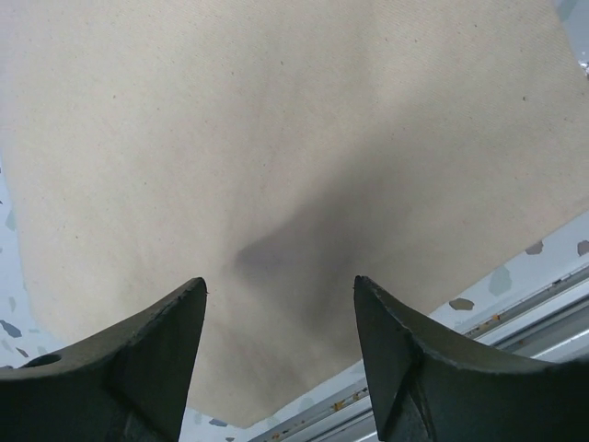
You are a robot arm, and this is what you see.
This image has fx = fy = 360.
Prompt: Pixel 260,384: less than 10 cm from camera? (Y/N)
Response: N

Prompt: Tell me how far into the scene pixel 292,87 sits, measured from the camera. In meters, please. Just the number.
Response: 0.198

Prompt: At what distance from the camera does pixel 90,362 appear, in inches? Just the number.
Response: 2.7

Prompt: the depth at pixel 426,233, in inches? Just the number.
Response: 8.1

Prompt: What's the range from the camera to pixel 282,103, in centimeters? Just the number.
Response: 20.2

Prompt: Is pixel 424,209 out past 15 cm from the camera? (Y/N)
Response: Y

